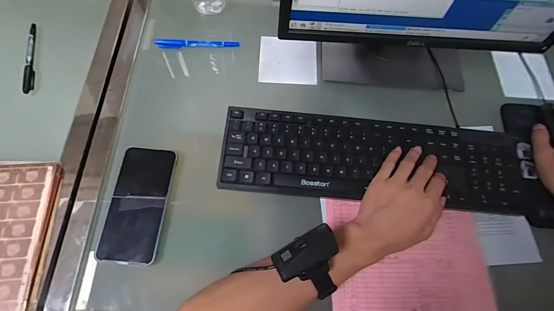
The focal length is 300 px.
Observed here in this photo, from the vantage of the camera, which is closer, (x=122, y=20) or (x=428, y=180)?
(x=428, y=180)

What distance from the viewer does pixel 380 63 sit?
0.519m

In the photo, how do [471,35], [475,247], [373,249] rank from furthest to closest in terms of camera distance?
1. [471,35]
2. [475,247]
3. [373,249]

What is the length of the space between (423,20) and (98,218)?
0.521 meters

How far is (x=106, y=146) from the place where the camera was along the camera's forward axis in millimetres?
445

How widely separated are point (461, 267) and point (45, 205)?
560 mm

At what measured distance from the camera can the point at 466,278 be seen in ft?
1.319

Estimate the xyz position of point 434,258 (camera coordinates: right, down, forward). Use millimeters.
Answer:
(213, 140, 410)

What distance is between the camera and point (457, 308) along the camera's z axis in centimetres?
38.6

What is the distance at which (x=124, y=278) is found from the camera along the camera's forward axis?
385mm

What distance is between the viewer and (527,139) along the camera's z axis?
49.5 cm

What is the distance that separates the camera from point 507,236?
0.436 m

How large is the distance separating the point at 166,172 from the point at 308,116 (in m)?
0.221

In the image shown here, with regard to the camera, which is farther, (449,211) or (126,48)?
(126,48)

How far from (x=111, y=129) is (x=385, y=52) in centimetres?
45.5

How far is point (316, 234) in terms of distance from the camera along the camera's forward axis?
32.6 cm

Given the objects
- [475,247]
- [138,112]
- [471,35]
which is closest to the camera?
[475,247]

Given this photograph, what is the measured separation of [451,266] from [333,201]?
176mm

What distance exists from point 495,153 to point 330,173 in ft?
0.838

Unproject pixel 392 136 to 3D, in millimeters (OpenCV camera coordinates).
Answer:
(171, -28, 448)

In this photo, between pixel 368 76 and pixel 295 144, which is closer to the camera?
pixel 295 144

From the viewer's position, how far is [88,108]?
1.525 feet

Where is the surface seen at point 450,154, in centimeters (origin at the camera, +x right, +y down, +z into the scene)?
(25.6, -0.2, 44.7)
